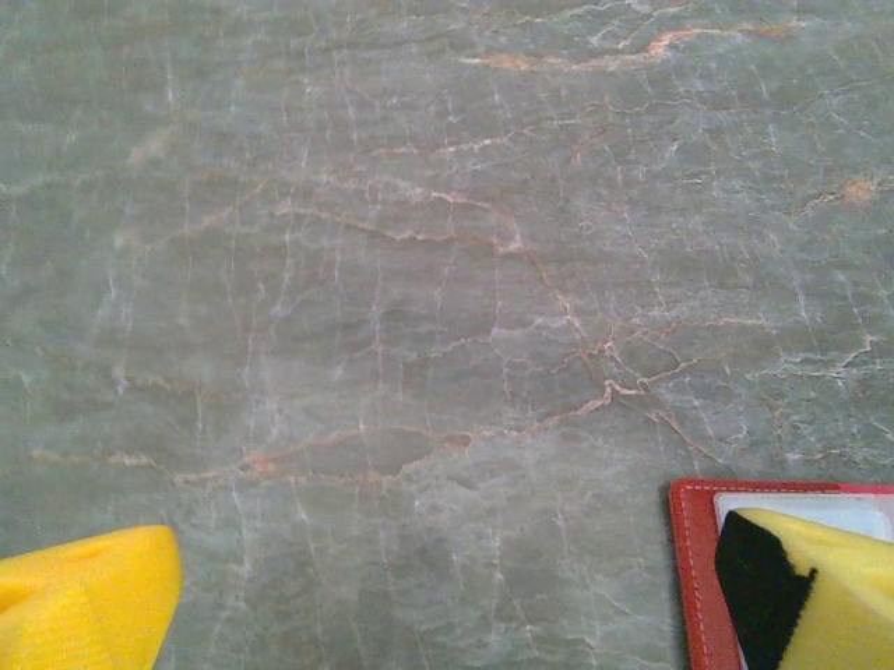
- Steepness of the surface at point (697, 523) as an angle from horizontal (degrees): 6
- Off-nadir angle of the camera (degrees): 23
